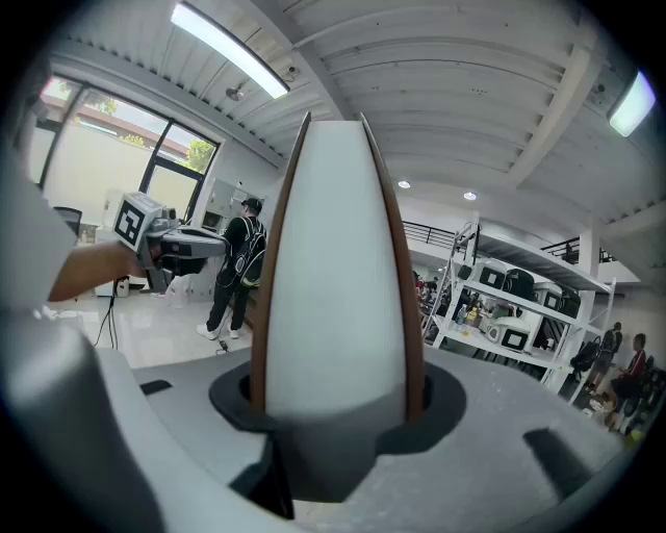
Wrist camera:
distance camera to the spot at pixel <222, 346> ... 1.4 meters.
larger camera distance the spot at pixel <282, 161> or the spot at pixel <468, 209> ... The spot at pixel <468, 209>.
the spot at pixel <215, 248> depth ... 0.2 meters.
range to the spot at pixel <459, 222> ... 6.0 meters.
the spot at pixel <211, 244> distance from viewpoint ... 0.2 meters.
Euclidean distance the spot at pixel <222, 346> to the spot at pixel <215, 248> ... 1.9 meters.
